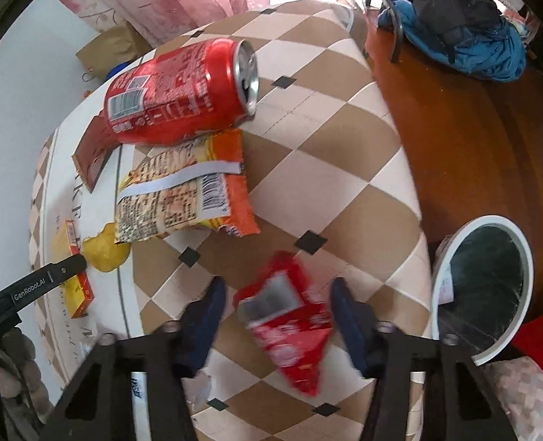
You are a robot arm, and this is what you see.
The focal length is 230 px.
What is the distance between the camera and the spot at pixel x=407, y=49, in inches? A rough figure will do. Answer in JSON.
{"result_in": 22}
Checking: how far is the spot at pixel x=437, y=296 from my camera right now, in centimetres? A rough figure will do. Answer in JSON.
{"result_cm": 24}
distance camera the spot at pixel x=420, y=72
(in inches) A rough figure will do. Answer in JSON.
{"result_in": 21}
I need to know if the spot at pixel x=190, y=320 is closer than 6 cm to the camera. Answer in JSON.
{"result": false}
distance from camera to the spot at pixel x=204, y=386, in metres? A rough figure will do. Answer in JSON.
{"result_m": 0.13}
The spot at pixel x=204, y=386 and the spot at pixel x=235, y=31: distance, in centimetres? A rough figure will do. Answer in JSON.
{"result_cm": 32}
